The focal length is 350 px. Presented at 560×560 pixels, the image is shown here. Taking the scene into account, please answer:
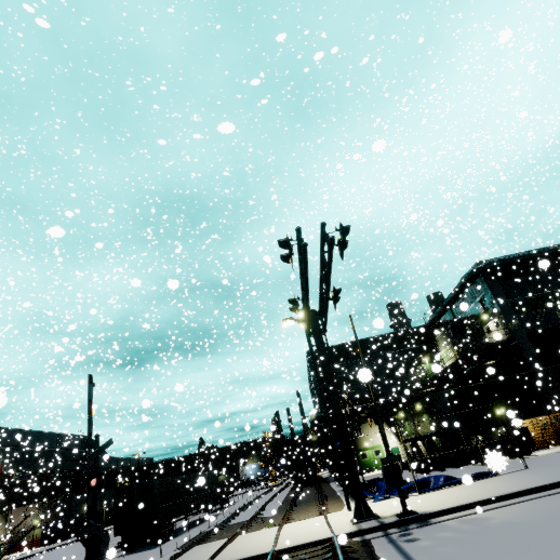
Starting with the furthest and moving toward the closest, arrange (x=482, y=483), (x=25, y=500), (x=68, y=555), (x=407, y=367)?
(x=25, y=500), (x=407, y=367), (x=68, y=555), (x=482, y=483)

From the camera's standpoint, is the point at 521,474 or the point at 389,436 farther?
the point at 389,436

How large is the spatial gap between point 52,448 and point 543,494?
66088 millimetres

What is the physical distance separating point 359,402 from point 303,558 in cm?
3275

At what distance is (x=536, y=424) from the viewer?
72.8 feet

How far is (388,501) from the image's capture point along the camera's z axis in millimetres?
15593

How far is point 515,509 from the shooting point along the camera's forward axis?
10.3m

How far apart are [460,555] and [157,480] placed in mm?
22237

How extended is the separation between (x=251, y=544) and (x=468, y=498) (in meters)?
8.49

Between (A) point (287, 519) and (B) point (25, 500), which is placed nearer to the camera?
(A) point (287, 519)

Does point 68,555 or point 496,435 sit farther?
point 68,555

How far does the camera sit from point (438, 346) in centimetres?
4245

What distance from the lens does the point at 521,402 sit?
24853 mm

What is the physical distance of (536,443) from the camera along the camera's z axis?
22.6m

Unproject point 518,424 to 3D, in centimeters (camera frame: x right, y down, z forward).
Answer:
(488, 297, 673)

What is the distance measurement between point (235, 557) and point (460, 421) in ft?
65.2

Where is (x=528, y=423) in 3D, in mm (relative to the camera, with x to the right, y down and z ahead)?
(17628, 10232, 23367)

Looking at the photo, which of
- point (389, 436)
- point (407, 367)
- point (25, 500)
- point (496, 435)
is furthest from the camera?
point (25, 500)

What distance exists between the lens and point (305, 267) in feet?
35.2

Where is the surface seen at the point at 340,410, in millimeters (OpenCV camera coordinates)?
(2633, 5675, 14576)

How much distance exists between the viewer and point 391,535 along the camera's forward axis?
1076cm

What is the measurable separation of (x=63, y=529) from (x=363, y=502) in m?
47.7

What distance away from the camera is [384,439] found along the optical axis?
1285 cm
